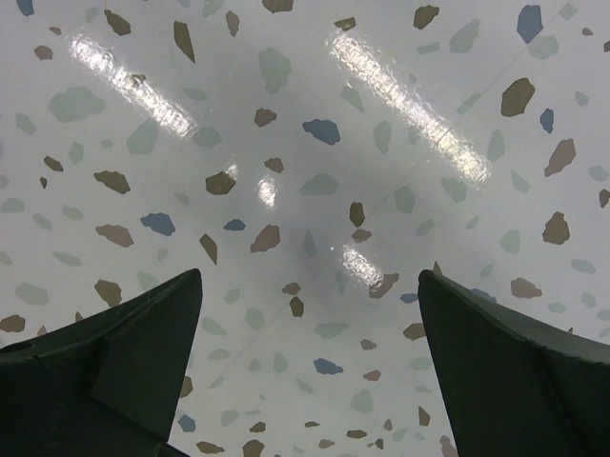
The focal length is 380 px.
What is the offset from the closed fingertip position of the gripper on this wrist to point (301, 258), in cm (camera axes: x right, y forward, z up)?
(-0.5, 6.4, 0.4)

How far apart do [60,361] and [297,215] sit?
0.147 metres

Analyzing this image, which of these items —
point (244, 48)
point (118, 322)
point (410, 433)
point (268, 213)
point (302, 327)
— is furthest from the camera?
point (410, 433)

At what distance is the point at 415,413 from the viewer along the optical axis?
0.828ft

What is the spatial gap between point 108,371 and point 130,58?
6.14 inches

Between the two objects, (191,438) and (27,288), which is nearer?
(27,288)

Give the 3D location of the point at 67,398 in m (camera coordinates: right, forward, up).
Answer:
(-0.045, 0.068, -0.030)

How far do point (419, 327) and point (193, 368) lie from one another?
14.6cm

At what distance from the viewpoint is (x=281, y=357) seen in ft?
0.777

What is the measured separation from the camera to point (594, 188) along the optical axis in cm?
19.8

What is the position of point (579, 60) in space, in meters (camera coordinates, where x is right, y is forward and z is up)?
(0.127, 0.177, 0.083)

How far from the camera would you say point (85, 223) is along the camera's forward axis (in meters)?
0.207

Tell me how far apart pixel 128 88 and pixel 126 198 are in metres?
0.057

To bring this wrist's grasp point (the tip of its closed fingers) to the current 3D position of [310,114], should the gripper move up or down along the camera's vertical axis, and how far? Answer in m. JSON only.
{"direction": "up", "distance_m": 0.077}

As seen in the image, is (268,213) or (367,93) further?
(268,213)

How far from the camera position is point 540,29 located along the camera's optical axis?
6.80 inches

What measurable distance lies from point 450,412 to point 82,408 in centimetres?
10.0

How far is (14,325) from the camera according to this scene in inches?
9.04

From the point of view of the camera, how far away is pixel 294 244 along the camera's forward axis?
8.28 inches

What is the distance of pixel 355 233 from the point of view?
0.683 feet

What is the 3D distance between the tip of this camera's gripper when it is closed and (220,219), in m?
0.079

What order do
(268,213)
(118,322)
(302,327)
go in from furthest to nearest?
(302,327)
(268,213)
(118,322)

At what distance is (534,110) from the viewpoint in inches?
7.29

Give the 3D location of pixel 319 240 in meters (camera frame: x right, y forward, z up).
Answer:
(0.004, 0.210, -0.003)

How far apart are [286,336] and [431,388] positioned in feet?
0.337

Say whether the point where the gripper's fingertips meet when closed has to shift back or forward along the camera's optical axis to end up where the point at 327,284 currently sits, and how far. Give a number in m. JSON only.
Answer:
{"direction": "forward", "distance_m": 0.070}

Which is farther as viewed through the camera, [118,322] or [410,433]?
[410,433]
